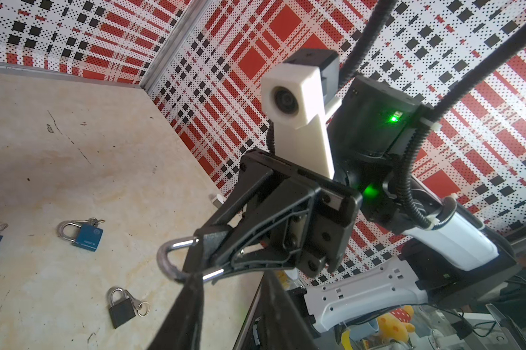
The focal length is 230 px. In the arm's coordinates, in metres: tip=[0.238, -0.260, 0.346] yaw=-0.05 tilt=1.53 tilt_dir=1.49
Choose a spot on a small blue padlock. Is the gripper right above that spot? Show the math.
Small blue padlock: at (88, 239)
Spot straight below the gripper: below the image
Offset right in the image ~ -0.048 m
Offset up in the image ~ 0.210 m
Image right, in the arm's axes = (cos(yaw), sin(yaw)) = (cos(-0.05), sin(-0.05)) = (0.999, -0.050)
Image up, in the arm's axes = (-sin(yaw), cos(yaw)) = (0.050, 0.999)
Move = offset right * image right + offset up * image up = -0.048 * (0.999, -0.050) + 0.210 * (0.050, 0.999) = (-0.037, 0.212) m
New position = tip + move = (0.238, -0.260) + (-0.037, 0.212) = (0.201, -0.048) m
Distance to move = sqrt((-0.037)**2 + 0.212**2) = 0.215 m
Lined up (within 0.02 m)? 0.215 >= 0.02, so no
